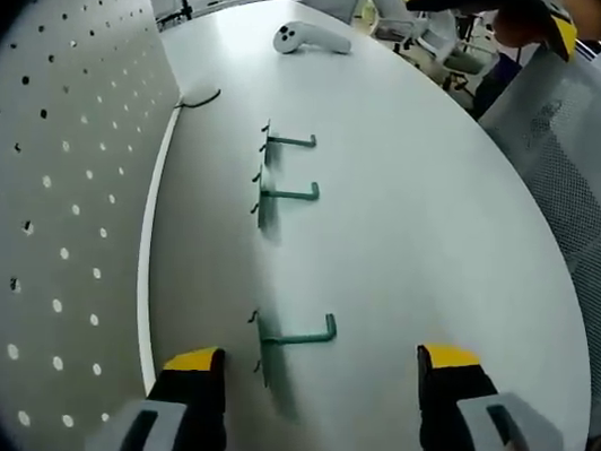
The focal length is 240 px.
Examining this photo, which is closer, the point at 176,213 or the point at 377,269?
the point at 377,269

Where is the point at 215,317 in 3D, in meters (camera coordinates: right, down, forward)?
(-0.052, 0.054, 0.129)

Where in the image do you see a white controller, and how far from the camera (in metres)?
(307, 36), 0.300 metres

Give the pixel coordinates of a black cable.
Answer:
(200, 104)

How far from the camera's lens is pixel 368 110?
0.22 m

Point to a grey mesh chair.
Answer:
[599, 211]

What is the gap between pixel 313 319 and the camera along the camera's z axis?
12.5cm

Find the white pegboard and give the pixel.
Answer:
(34, 189)

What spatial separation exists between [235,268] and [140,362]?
3.58 inches

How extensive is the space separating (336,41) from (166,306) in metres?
0.41

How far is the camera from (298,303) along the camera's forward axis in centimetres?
13.0

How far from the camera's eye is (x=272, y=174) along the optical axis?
0.18 metres

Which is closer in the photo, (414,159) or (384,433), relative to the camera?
(384,433)

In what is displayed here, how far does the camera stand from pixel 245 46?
0.37 m

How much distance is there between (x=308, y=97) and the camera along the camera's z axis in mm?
237

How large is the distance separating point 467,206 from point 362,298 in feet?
0.38

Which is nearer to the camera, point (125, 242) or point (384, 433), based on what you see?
point (384, 433)

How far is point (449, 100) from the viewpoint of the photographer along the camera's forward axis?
0.780ft

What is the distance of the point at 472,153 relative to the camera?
0.606 ft

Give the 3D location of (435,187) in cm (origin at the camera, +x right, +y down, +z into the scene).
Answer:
(10.5, -3.2, 16.5)

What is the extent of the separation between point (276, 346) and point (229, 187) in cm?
12.0
